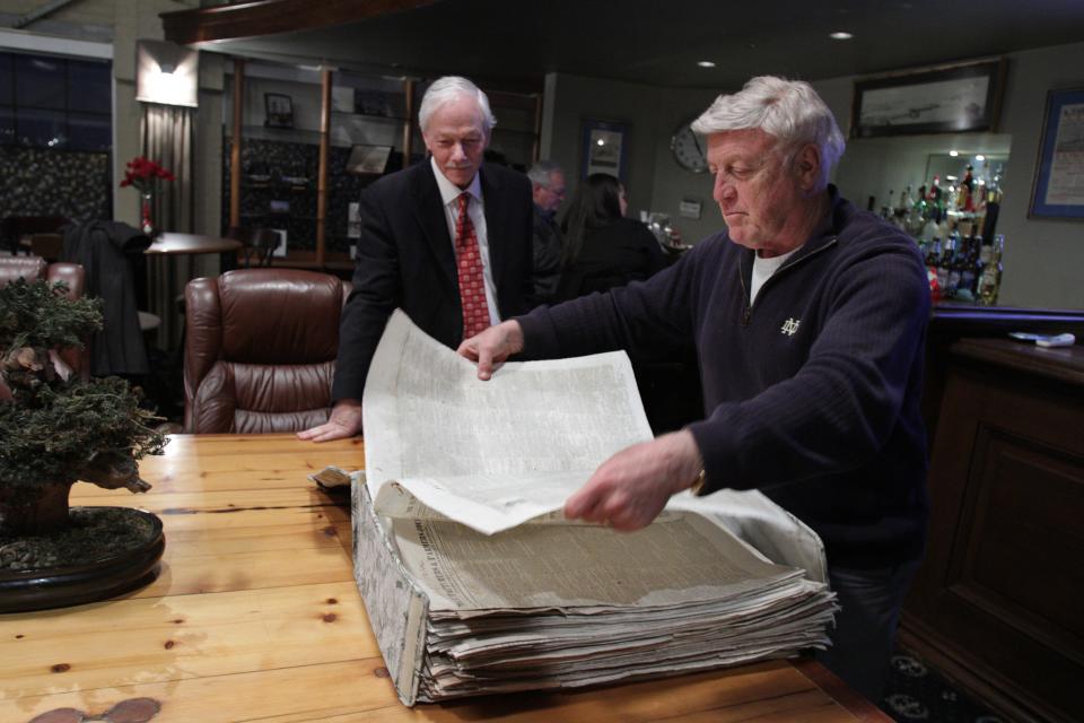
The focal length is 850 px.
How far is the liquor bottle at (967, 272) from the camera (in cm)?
404.3
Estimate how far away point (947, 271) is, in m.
4.26
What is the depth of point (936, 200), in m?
5.57
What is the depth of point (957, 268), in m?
4.02
